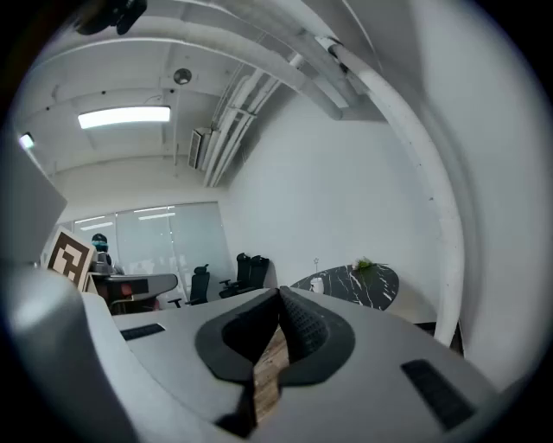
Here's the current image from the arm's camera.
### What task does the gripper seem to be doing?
No clear task; it isn't plainly handling anything.

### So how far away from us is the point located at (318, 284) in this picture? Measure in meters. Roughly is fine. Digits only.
0.8

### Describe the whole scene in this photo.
A wide-angle view shows an office-like room with white walls, exposed pipes along the ceiling and dark office chairs near a glass partition. A dark oval surface with white streaks stands by the wall, and a board with a square black-and-white style marker is on the left. The grey body and black fingers of a gripper fill the foreground.

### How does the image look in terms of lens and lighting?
Fisheye distortion with dark corners, lit by a bright ceiling light, and slightly soft.

